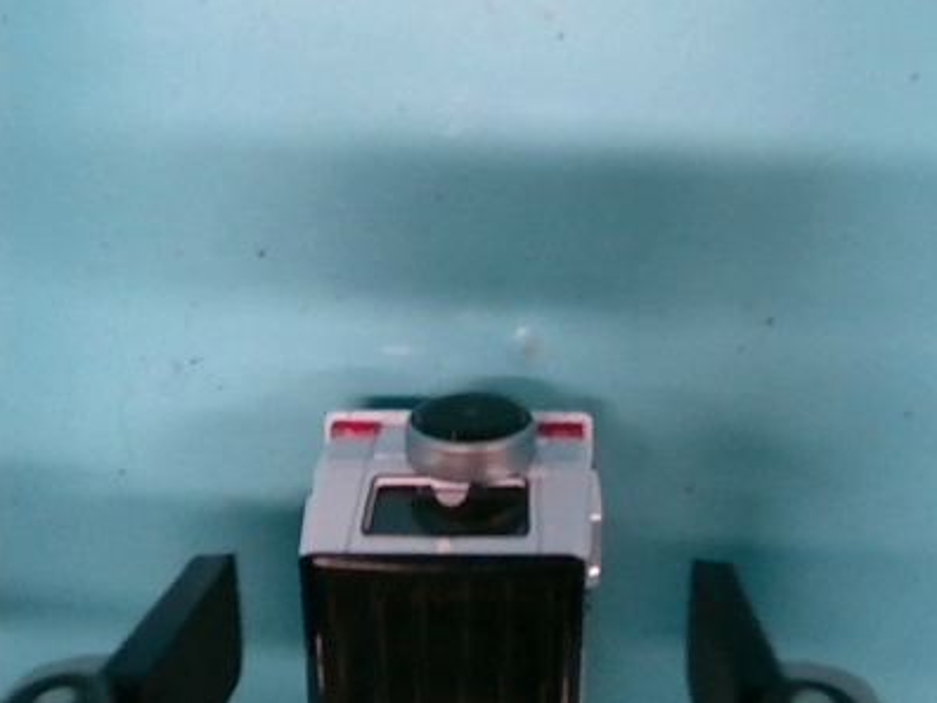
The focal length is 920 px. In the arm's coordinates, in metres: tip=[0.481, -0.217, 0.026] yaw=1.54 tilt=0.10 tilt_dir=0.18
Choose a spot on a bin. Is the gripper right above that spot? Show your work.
Bin: at (758, 81)
Going straight down, the gripper lands at: (470, 597)
Error right in the image ≈ 0.055 m
Error up in the image ≈ 0.090 m
Image right, in the arm's axes = (cos(yaw), sin(yaw)) = (cos(1.54), sin(1.54)) = (0.031, 1.000)
Image up, in the arm's axes = (-sin(yaw), cos(yaw)) = (-1.000, 0.031)
Move = error right × image right + error up × image up = 0.055 × (0.031, 1.000) + 0.090 × (-1.000, 0.031) = (-0.088, 0.058) m
Target = tip + move = (0.481, -0.217) + (-0.088, 0.058) = (0.393, -0.159) m
Distance to move = √((-0.088)² + 0.058²) = 0.105 m
Lined up (within 0.02 m)? 0.105 ≥ 0.02, so no
